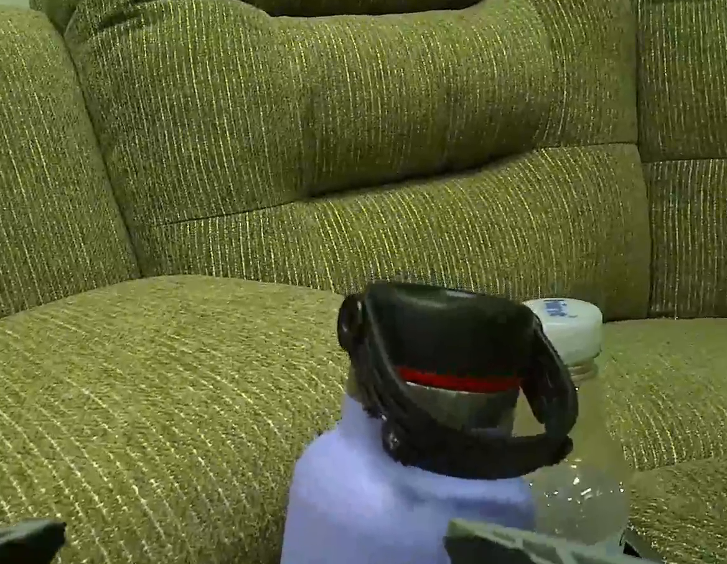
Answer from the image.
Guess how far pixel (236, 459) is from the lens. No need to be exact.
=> 25 centimetres
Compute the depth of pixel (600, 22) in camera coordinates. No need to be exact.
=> 77 centimetres
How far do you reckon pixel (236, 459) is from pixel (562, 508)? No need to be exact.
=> 13 centimetres
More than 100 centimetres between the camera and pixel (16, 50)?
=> no
